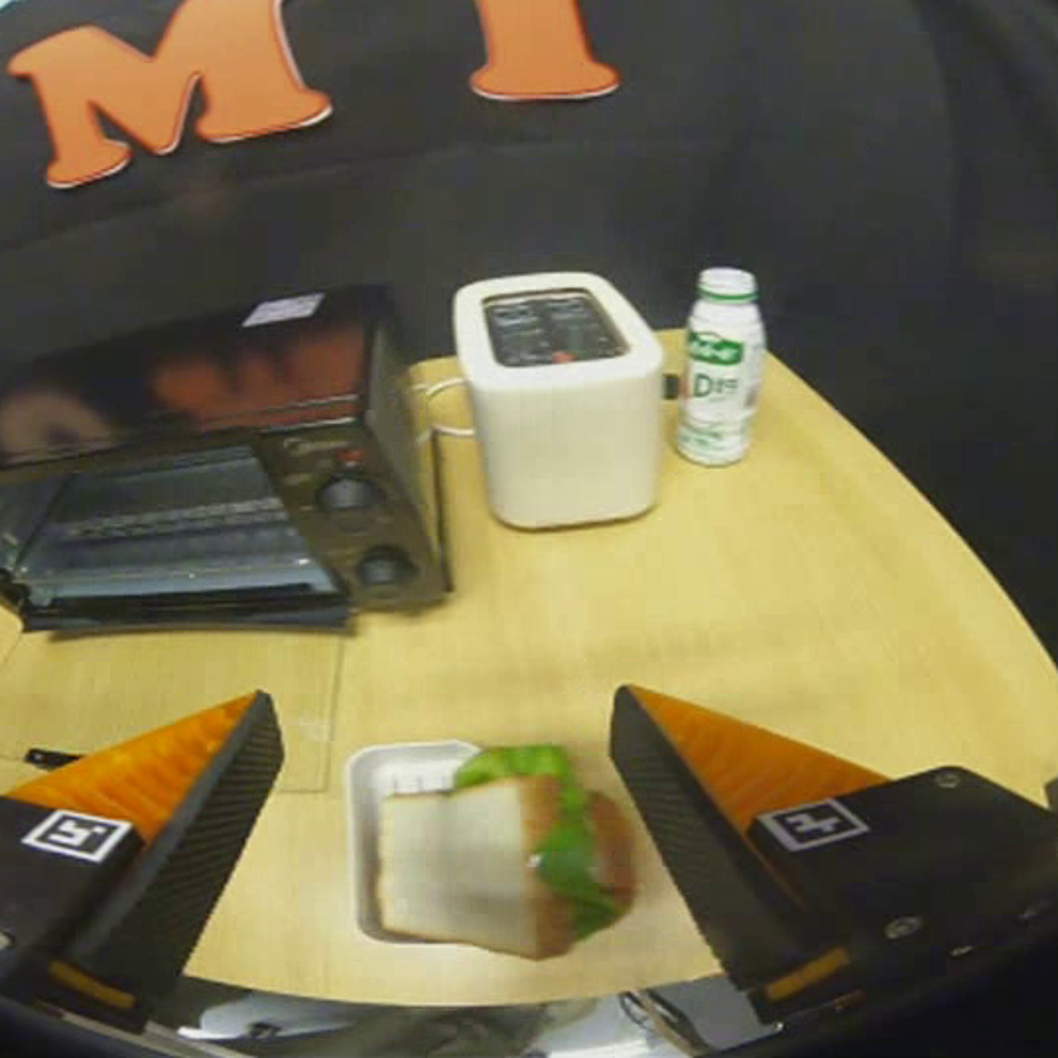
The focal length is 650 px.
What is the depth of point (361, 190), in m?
0.615
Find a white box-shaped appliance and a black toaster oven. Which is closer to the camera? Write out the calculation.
White box-shaped appliance: pixel (552, 341), depth: about 39.3 cm
Black toaster oven: pixel (272, 434), depth: about 29.1 cm
Depths: 29.1 < 39.3
Closer: black toaster oven
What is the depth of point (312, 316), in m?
0.410
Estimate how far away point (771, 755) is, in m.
0.101
